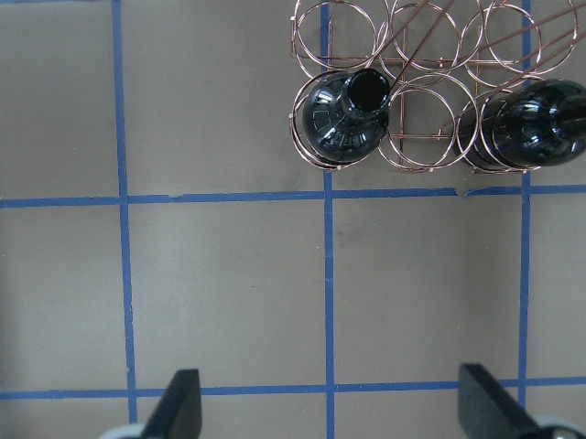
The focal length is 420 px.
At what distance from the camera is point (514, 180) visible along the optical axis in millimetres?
505

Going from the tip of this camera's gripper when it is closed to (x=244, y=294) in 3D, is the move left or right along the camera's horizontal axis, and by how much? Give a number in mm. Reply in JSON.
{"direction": "left", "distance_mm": 77}

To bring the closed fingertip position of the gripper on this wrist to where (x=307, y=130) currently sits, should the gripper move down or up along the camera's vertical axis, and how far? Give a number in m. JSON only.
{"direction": "up", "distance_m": 0.133}

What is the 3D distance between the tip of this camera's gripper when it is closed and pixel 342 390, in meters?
0.397

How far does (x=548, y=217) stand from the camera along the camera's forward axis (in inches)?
20.02

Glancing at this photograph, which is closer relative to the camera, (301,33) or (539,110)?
(539,110)

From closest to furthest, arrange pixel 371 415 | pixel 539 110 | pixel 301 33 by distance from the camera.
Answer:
1. pixel 539 110
2. pixel 301 33
3. pixel 371 415

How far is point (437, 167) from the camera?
46.3 centimetres

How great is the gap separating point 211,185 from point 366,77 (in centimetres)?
29.3

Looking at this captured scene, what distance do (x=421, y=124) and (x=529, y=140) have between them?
169 mm

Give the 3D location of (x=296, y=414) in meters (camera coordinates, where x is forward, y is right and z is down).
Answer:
(0.525, -0.003, 0.246)

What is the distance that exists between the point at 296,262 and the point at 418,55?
0.931 feet

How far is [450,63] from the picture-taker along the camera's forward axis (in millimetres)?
496

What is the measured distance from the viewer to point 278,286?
0.513m

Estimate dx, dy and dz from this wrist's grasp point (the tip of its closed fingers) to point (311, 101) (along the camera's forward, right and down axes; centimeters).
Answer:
(18.7, 0.0, -15.4)

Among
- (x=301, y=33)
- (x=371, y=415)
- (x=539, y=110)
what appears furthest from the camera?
(x=371, y=415)

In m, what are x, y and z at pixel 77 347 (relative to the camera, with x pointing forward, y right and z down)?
(0.517, -0.271, 0.160)

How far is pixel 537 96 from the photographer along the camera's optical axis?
1.112 feet

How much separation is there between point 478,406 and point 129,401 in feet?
1.651

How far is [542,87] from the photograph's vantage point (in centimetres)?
34.2

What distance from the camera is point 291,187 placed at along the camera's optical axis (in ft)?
1.656

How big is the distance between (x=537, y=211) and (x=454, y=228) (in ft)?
0.336

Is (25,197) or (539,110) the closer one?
(539,110)

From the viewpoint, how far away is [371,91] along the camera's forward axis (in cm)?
25.7

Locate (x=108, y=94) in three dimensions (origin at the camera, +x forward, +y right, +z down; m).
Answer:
(0.496, -0.223, -0.143)

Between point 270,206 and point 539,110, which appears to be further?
point 270,206

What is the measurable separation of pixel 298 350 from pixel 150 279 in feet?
0.654
